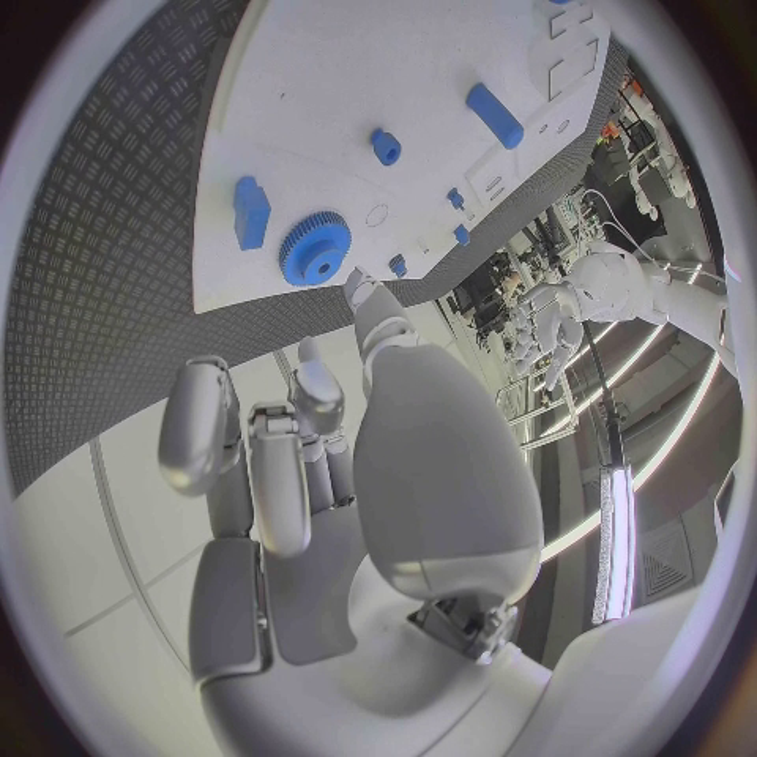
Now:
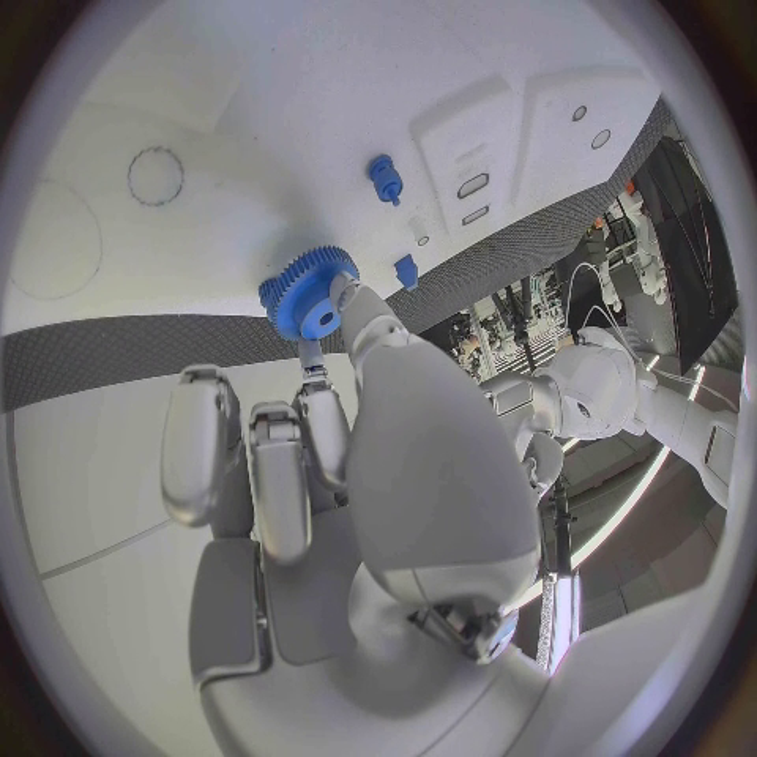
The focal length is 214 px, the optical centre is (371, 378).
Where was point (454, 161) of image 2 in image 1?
[483, 178]
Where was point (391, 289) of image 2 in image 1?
[451, 246]
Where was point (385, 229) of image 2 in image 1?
[451, 215]
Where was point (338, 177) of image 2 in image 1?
[435, 201]
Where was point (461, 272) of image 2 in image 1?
[493, 222]
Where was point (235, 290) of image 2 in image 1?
[378, 264]
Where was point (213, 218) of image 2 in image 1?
[386, 228]
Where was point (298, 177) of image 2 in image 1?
[421, 206]
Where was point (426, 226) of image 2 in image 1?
[471, 207]
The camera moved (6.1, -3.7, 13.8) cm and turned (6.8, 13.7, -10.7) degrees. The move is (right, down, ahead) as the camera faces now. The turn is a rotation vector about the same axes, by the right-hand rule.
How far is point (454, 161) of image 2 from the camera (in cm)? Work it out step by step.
In image 1: (483, 178)
Lens distortion: too large to triangulate
Estimated depth ≈ 9.0 cm
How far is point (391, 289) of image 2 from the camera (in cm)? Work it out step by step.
In image 1: (451, 246)
Lens distortion: too large to triangulate
Estimated depth ≈ 24.3 cm
